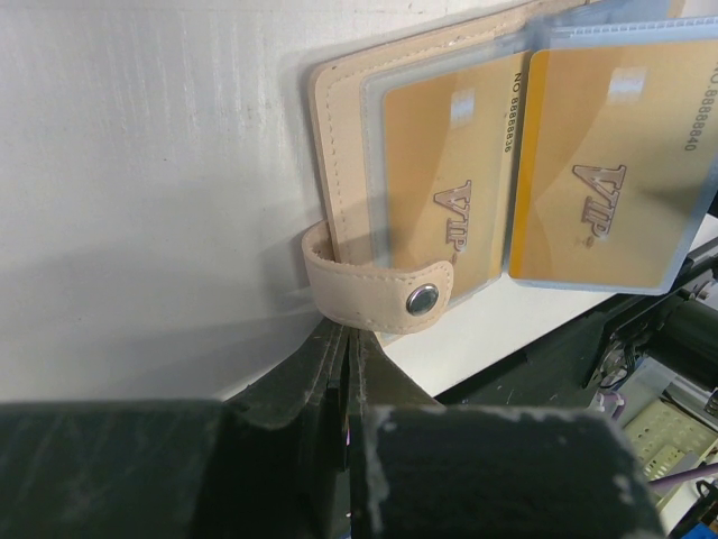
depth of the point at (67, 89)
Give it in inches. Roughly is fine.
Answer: 3 in
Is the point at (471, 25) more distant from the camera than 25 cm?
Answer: no
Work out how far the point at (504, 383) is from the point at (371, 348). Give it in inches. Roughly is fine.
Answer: 7 in
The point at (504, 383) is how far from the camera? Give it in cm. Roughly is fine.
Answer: 27 cm
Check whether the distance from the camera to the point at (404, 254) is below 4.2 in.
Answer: no
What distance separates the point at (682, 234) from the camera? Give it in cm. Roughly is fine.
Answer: 15 cm
